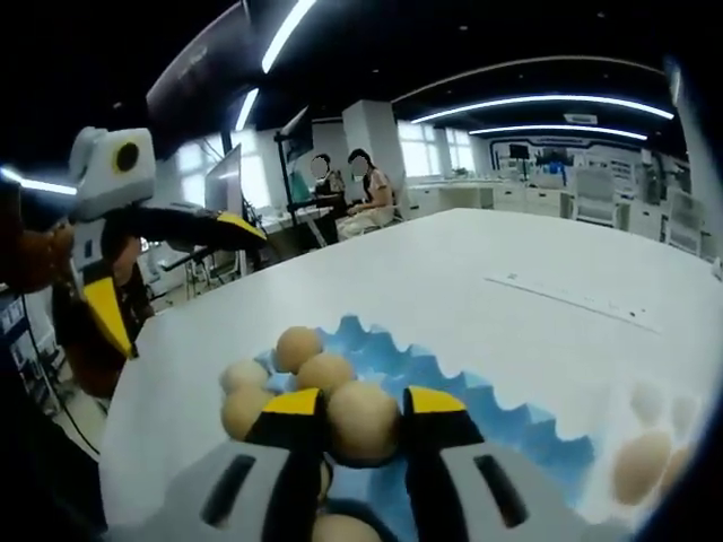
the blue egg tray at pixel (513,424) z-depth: 0.3 ft
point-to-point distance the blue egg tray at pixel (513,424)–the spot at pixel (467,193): 11.4 ft
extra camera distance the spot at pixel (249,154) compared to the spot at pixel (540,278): 10.9 ft
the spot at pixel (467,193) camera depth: 9.8 ft
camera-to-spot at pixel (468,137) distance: 16.9 ft
